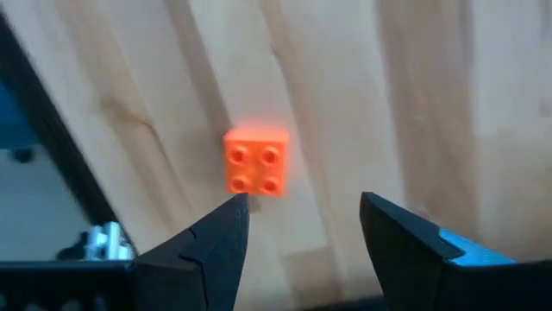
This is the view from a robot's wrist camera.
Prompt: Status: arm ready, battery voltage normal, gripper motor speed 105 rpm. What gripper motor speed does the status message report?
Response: 105 rpm

Prompt: Could you estimate how far point (x=20, y=35) is from the camera? Report lengths in millimetres. A rough figure will do.
Response: Maybe 147 mm.

Prompt: Pick the nearer of point (x=342, y=229) and point (x=185, y=47).
Response: That's point (x=185, y=47).

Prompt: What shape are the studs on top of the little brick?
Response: The studs are round.

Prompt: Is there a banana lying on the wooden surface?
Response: No, there is no banana on the wooden surface.

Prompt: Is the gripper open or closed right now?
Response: The gripper is open, with a gap between its two fingers.

Prompt: Find the depth of the orange-yellow block at pixel (x=257, y=161). Report lengths in millimetres. A rough figure will do.
Response: The camera is 148 mm from the orange-yellow block at pixel (x=257, y=161).

